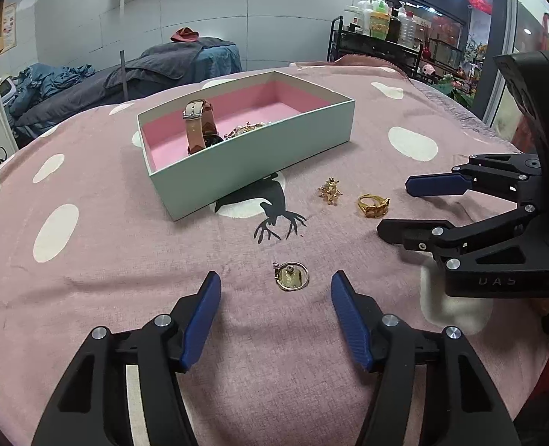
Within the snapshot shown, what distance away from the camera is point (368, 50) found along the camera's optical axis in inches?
25.68

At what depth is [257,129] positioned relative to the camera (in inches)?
6.36

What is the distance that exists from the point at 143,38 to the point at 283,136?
5.558 ft

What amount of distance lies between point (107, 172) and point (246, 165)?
0.558 ft

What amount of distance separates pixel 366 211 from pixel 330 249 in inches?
1.72

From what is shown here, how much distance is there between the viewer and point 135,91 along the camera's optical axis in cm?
64.7

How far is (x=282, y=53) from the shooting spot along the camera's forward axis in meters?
1.10

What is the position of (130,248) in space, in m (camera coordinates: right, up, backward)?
(-0.105, -0.019, -0.145)

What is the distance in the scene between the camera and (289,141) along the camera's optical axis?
18.8 centimetres

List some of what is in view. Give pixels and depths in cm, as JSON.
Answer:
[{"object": "brown-strapped watch", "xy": [197, 126], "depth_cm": 19.2}, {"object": "pink spotted blanket", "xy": [106, 266], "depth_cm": 13.2}]

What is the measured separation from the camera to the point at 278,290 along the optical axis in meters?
0.13

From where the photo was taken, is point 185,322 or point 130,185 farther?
point 130,185

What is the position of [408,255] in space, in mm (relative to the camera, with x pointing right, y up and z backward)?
(88, -22, -134)

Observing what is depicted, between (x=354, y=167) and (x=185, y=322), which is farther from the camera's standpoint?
(x=354, y=167)

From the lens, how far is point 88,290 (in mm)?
117

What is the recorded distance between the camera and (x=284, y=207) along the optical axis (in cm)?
17.4

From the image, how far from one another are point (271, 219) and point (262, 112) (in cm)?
18.7

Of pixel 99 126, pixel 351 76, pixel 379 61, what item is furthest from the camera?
pixel 379 61
